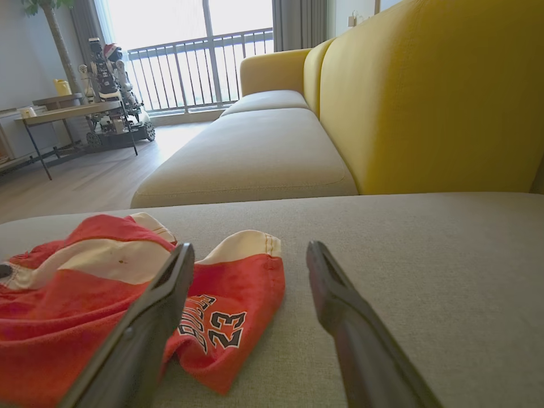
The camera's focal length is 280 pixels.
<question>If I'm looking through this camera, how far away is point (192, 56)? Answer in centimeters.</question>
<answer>about 383.1 centimeters</answer>
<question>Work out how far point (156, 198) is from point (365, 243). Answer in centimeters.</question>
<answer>about 53.3 centimeters</answer>
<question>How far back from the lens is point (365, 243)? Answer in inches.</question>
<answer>about 12.8 inches</answer>
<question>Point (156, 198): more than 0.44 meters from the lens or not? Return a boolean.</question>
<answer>true</answer>
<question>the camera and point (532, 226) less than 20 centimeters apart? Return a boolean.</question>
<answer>false</answer>
